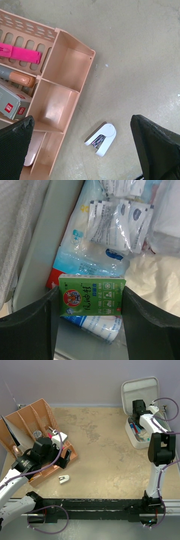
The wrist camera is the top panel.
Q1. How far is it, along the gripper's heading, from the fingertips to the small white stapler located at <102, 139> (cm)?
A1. 6.1

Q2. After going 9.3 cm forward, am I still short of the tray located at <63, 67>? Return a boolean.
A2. True

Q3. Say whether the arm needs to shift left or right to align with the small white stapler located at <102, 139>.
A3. right

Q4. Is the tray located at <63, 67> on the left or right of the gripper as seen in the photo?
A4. left

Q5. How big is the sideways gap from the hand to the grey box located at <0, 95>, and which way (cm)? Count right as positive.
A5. -14.3

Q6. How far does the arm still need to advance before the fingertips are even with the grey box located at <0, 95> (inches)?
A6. 3.5

